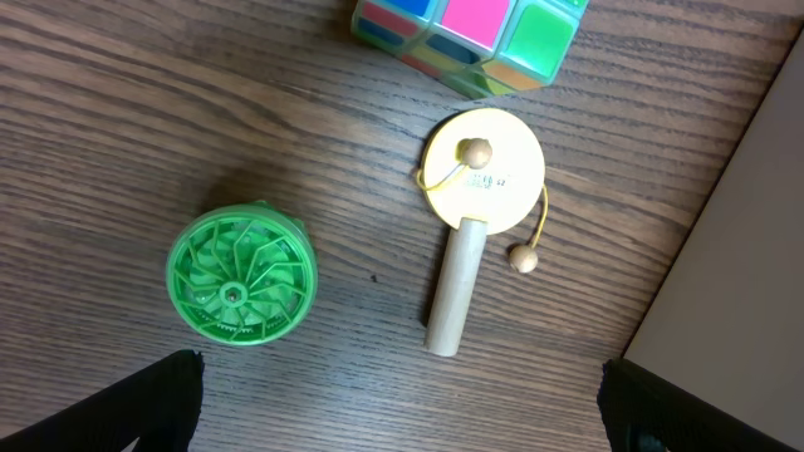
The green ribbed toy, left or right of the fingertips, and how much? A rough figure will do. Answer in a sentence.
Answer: The side offset from the fingertips to the green ribbed toy works out to 5cm to the left.
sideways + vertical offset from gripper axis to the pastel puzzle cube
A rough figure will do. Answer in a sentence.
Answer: The gripper is lined up with the pastel puzzle cube once it moves 2cm to the right and 7cm up.
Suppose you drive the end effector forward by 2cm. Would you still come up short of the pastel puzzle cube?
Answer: Yes.
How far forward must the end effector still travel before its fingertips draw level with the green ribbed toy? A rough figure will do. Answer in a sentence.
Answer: The along-axis distance from the fingertips to the green ribbed toy works out to 5cm.
